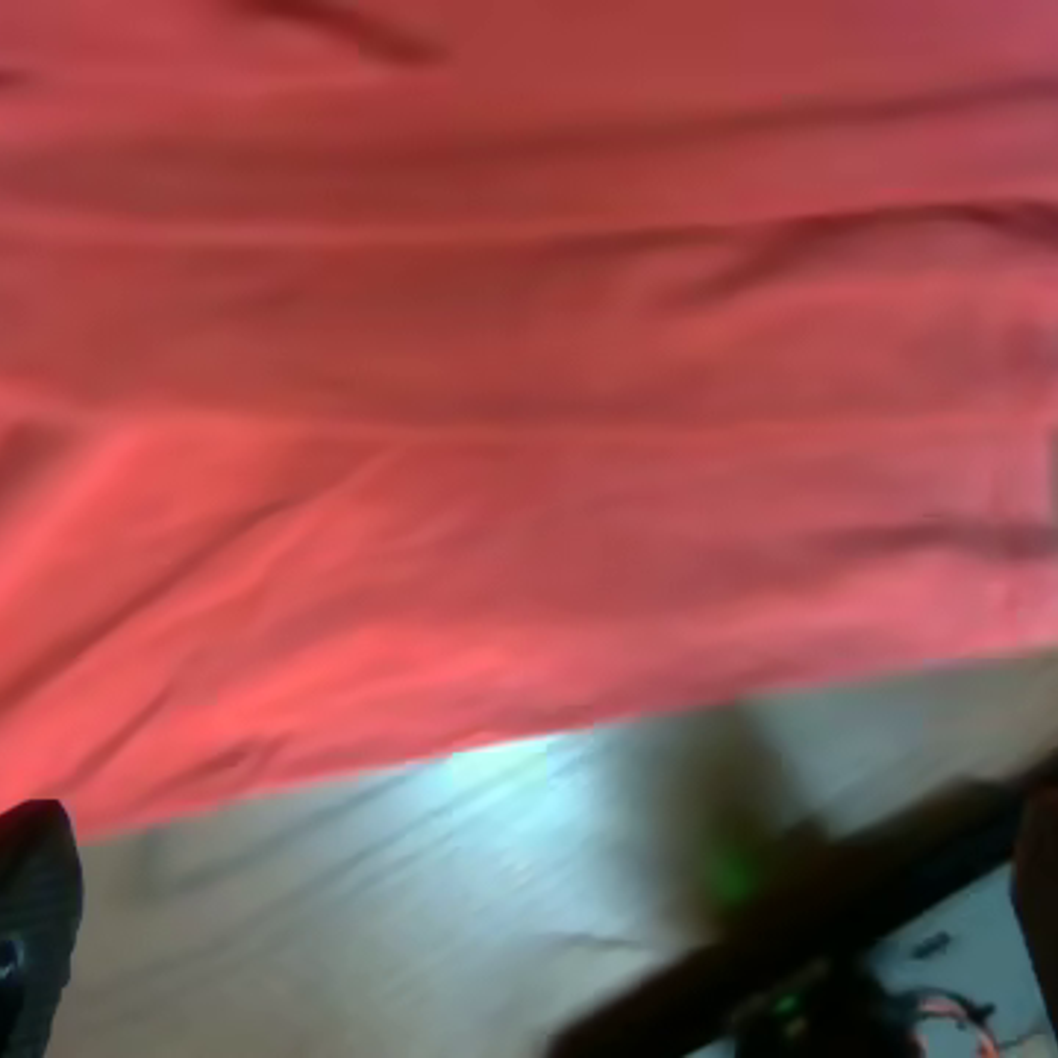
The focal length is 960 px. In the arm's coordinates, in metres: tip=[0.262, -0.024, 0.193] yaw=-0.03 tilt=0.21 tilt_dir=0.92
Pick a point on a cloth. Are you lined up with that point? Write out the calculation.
Cloth: at (301, 392)
Spot straight below the gripper: (459, 472)
Offset right in the image ~ -0.046 m
Offset up in the image ~ 0.025 m
Image right, in the arm's axes = (cos(yaw), sin(yaw)) = (cos(-0.03), sin(-0.03)) = (1.000, -0.030)
Image up, in the arm's axes = (-sin(yaw), cos(yaw)) = (0.030, 1.000)
Move = offset right * image right + offset up * image up = -0.046 * (1.000, -0.030) + 0.025 * (0.030, 1.000) = (-0.045, 0.026) m
Goal = tip + move = (0.262, -0.024) + (-0.045, 0.026) = (0.217, 0.002) m
Length of the move = sqrt((-0.045)**2 + 0.026**2) = 0.052 m
Lined up (within 0.02 m)? 0.052 >= 0.02, so no
